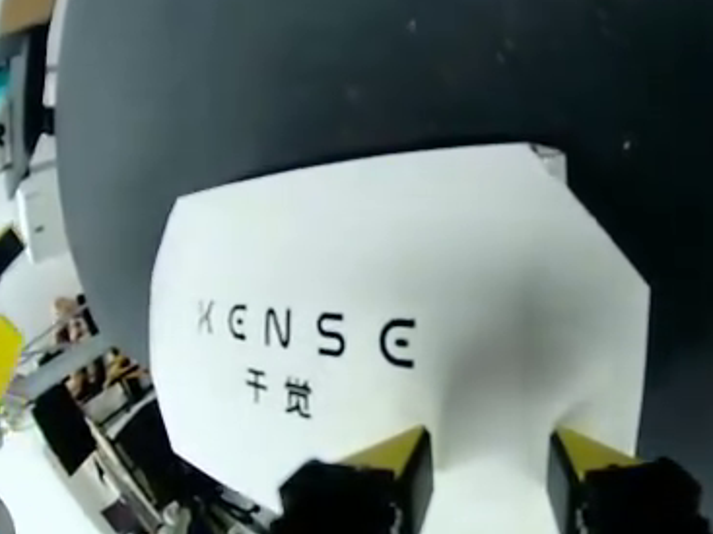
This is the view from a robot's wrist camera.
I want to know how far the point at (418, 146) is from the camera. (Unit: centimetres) 16.7 cm
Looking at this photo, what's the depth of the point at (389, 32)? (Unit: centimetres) 15.9 cm
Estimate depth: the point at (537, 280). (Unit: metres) 0.100 m
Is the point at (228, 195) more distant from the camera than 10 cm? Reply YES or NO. YES
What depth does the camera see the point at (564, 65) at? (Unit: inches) 4.8 in
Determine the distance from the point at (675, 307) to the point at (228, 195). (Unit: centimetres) 19.8 cm
